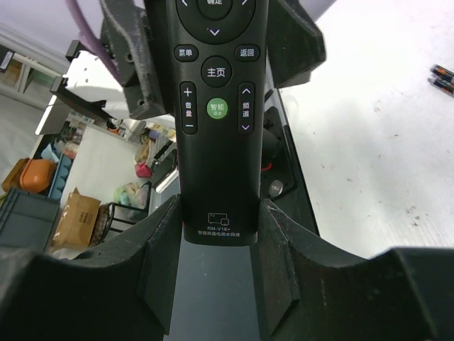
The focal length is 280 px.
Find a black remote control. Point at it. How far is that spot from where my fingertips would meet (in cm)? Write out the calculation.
Where the fingertips would meet: at (220, 204), depth ≈ 14.9 cm
Black remote control: at (218, 46), depth ≈ 10.9 cm
Forward = object depth - fingertip depth = 10.9 - 14.9 = -4.0 cm
Right of the fingertips ≈ 0.0 cm
Down from the fingertips ≈ -6.7 cm
Straight-line distance = sqrt(forward^2 + right^2 + down^2) = sqrt((-4.0)^2 + 0.0^2 + (-6.7)^2) = 7.8 cm
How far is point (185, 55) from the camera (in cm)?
11.2
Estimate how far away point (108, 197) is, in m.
2.365
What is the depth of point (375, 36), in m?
0.426
